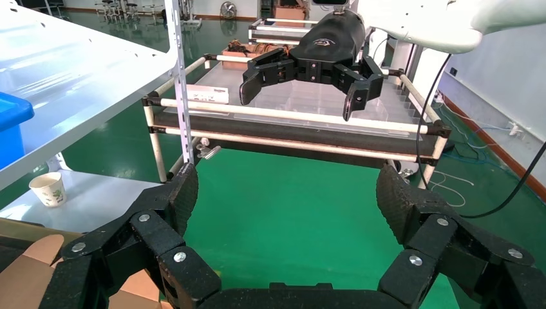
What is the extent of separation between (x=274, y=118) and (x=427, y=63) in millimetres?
743

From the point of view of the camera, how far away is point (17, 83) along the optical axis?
0.455m

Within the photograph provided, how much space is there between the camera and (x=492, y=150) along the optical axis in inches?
93.85

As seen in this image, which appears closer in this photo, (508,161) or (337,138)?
(337,138)

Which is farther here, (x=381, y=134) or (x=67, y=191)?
(x=381, y=134)

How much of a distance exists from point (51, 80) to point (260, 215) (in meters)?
0.467

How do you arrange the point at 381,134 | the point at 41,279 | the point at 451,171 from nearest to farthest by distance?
the point at 41,279 → the point at 381,134 → the point at 451,171

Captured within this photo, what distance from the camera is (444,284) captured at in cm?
51.4

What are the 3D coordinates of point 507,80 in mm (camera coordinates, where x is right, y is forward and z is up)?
(1935, 2294, 643)

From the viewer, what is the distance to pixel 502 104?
91.25 inches

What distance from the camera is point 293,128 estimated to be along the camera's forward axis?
102.0 centimetres

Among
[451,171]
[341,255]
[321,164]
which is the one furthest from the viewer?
[451,171]

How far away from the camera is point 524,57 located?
85.36 inches

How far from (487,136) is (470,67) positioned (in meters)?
0.765

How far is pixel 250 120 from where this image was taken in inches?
41.01

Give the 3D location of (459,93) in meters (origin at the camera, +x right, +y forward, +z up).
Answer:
(1.925, 2.879, 0.667)

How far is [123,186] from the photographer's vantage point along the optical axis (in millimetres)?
847

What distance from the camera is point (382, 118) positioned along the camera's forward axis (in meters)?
1.038

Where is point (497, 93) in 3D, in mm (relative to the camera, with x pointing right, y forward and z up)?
(1929, 2391, 560)

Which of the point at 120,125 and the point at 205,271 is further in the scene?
the point at 120,125

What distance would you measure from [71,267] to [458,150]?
2855 millimetres

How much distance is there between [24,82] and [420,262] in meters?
0.613

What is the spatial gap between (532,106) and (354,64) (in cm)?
253.0
